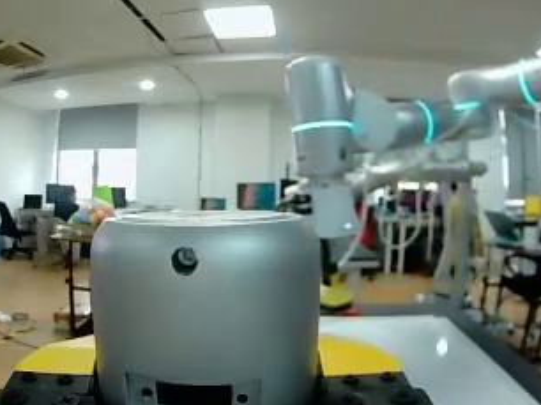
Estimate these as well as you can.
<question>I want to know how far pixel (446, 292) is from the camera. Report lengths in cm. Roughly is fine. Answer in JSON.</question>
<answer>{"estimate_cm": 225}</answer>
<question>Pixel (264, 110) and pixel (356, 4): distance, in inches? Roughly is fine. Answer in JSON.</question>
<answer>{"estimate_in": 103}</answer>
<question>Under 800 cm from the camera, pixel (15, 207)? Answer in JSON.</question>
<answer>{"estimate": true}</answer>
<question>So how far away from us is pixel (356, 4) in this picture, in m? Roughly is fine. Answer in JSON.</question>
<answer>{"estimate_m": 2.86}</answer>
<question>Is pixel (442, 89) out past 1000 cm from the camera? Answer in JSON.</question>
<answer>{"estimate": false}</answer>
